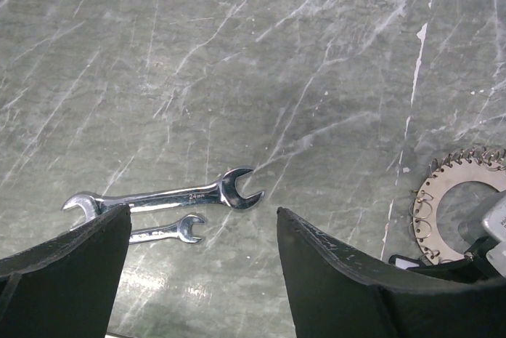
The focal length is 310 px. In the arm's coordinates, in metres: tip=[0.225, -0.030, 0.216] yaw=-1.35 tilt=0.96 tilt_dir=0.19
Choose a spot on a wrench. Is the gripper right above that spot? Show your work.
Wrench: pixel (217, 192)
Spot straight below the gripper: (204, 204)
Gap right in the picture ~ 0.014 m
Gap up in the picture ~ 0.013 m
Picture right, in the arm's axes = (cos(yaw), sin(yaw)) = (cos(-1.35), sin(-1.35)) = (0.219, -0.976)
Picture up, in the arm's axes = (-sin(yaw), cos(yaw)) = (0.976, 0.219)
Move = gap right * picture right + gap up * picture up = 0.014 * (0.219, -0.976) + 0.013 * (0.976, 0.219) = (0.016, -0.011) m
Target = tip + move = (0.225, -0.030) + (0.016, -0.011) = (0.241, -0.041) m
Distance to move = sqrt(0.016**2 + (-0.011)**2) = 0.019 m
Lined up (within 0.02 m)? 0.019 < 0.02, so yes
